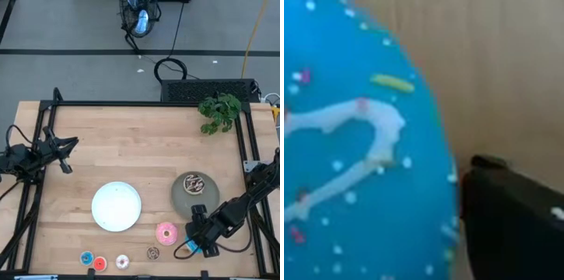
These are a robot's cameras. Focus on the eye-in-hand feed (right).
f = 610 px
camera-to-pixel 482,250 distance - 10.4 cm
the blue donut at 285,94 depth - 8.2 cm
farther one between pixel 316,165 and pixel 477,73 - pixel 477,73
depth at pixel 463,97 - 11.3 cm
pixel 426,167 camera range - 8.8 cm
